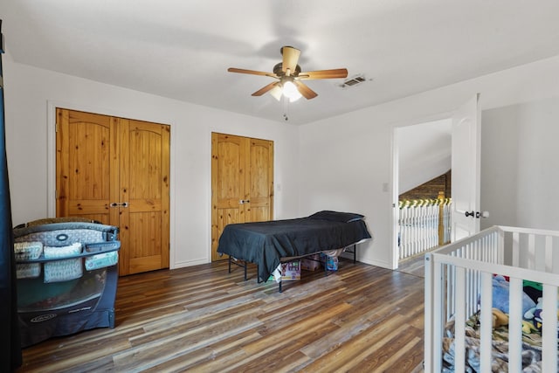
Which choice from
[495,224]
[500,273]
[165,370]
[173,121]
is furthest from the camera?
[173,121]

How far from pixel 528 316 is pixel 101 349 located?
270 centimetres

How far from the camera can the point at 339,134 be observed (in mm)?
4309

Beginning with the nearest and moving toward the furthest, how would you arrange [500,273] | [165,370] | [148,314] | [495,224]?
[500,273] → [165,370] → [148,314] → [495,224]

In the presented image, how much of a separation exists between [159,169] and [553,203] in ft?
14.0

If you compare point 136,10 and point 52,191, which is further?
point 52,191

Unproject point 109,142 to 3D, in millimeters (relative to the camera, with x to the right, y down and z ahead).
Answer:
(-2060, -530, 3102)

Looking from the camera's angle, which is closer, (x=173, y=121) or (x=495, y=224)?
(x=495, y=224)

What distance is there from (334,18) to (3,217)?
7.87ft

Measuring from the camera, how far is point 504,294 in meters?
1.61

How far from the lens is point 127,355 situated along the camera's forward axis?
1.72 metres

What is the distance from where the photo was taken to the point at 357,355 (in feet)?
5.74

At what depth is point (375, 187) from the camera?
3787 millimetres

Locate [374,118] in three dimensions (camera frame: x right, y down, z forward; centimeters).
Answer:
(141, -101, 380)

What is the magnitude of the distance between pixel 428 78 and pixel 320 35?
154 cm

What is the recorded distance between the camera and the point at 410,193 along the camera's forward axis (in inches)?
259

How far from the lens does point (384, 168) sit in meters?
3.66

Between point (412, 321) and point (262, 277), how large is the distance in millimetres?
1420

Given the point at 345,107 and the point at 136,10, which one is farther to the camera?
the point at 345,107

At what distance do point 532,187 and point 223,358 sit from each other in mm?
3108

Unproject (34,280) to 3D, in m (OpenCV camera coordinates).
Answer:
(-1.70, 0.66, 1.78)

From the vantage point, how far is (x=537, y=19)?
1.84 metres

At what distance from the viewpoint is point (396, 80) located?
2.88 metres
